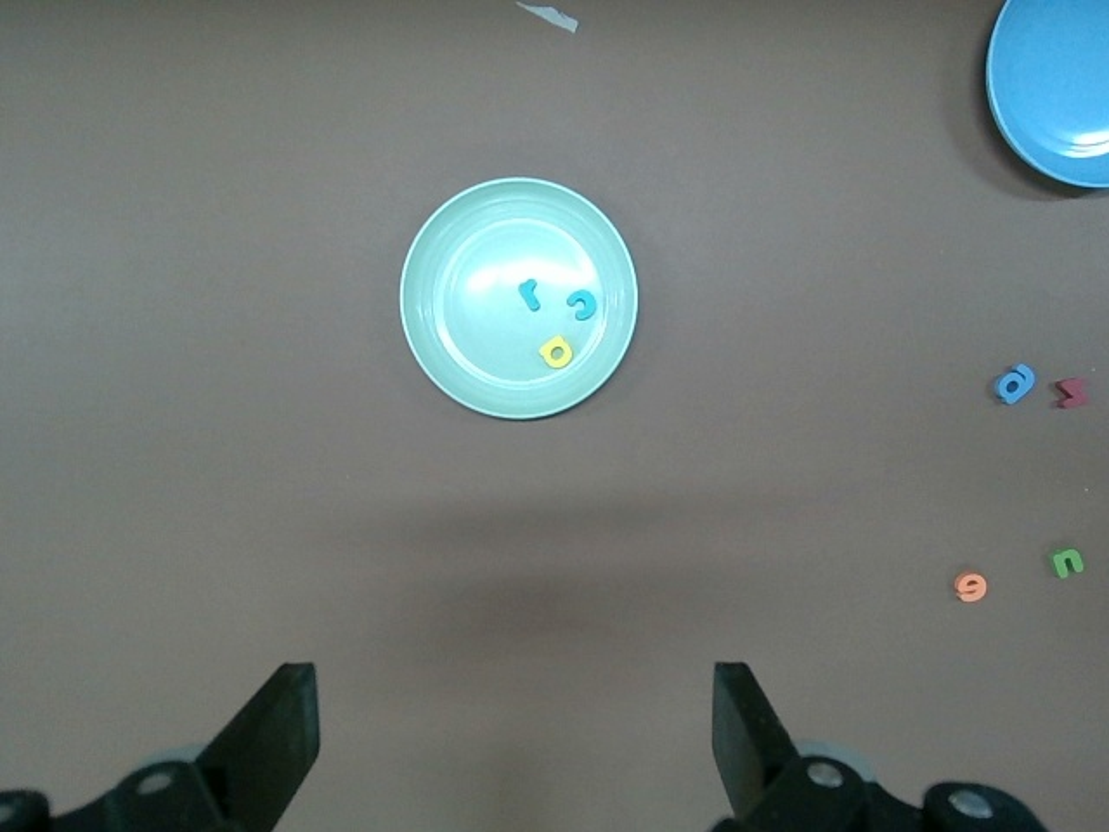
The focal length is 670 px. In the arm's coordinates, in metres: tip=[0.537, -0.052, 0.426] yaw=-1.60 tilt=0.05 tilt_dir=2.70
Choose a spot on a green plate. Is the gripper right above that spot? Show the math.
Green plate: pixel (517, 281)
Where the gripper would land: (558, 427)
Gap right in the image ≈ -0.033 m
Gap up in the image ≈ 0.127 m
Image right, in the arm's axes = (cos(yaw), sin(yaw)) = (cos(-1.60), sin(-1.60)) = (-0.029, -1.000)
Image up, in the arm's axes = (-sin(yaw), cos(yaw)) = (1.000, -0.029)
Move = gap right × image right + gap up × image up = -0.033 × (-0.029, -1.000) + 0.127 × (1.000, -0.029) = (0.128, 0.029) m
Target = tip + move = (0.537, -0.052) + (0.128, 0.029) = (0.665, -0.023) m
Length of the move = √(0.128² + 0.029²) = 0.131 m
Lined up (within 0.02 m)? 0.131 ≥ 0.02, so no
